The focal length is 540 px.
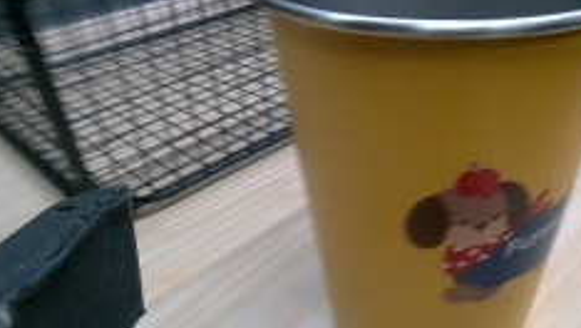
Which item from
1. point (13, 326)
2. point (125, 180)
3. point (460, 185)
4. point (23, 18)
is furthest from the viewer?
point (125, 180)

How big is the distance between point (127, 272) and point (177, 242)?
0.469 feet

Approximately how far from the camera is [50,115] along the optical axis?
0.664 ft

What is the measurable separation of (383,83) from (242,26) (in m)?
0.378

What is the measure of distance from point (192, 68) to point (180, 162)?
131 mm

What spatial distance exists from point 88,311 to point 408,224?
0.067m

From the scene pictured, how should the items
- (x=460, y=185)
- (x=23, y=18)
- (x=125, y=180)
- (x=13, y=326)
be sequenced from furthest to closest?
1. (x=125, y=180)
2. (x=23, y=18)
3. (x=460, y=185)
4. (x=13, y=326)

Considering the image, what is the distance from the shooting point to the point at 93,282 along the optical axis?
0.253 ft

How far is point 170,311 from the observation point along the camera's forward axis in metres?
0.194

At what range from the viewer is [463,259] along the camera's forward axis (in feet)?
0.390

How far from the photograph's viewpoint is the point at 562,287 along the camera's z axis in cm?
17.9

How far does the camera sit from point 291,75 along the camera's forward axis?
11.7cm

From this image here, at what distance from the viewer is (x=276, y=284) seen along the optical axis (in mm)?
199

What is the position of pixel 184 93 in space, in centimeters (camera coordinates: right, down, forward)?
(-6.6, -4.5, 35.4)

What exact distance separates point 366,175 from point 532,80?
0.038 m

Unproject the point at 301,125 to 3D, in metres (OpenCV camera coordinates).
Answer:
(0.003, -0.009, 0.123)

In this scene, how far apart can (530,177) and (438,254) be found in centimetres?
2.7

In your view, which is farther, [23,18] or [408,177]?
[23,18]

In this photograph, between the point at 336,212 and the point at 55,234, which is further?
the point at 336,212

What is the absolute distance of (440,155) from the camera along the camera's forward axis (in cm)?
10.4

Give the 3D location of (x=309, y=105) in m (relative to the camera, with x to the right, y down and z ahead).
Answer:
(0.004, -0.012, 0.116)

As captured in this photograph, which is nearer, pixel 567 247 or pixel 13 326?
pixel 13 326

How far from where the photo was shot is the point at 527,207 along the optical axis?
11.2 cm
